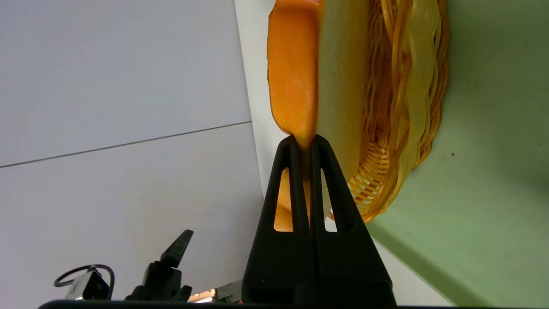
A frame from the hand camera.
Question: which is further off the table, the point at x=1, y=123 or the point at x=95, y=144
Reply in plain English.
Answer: It's the point at x=1, y=123.

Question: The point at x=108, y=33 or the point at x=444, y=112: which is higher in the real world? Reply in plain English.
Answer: It's the point at x=108, y=33.

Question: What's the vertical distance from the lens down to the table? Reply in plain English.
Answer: It's 13.8 cm up.

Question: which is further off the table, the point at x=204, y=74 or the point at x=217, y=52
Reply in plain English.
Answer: The point at x=204, y=74 is higher.

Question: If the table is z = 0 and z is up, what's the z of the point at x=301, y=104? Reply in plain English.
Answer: Its height is 9.3 cm.

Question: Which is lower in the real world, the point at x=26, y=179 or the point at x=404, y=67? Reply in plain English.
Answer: It's the point at x=404, y=67.

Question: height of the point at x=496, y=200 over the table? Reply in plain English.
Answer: It's 0.0 cm up.

